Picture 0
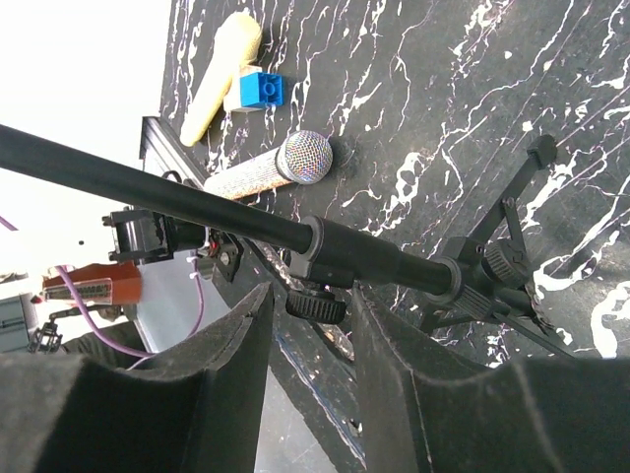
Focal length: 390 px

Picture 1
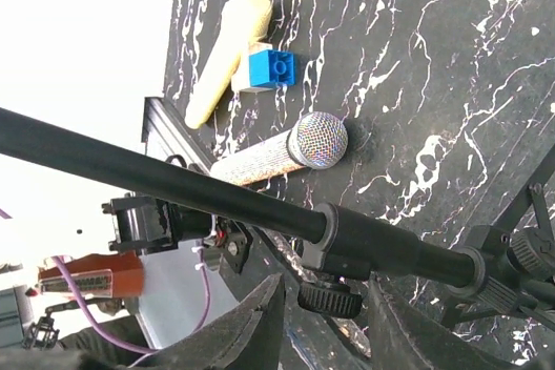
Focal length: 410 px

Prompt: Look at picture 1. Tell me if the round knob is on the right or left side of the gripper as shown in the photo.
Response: right

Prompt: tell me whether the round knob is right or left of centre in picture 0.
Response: right

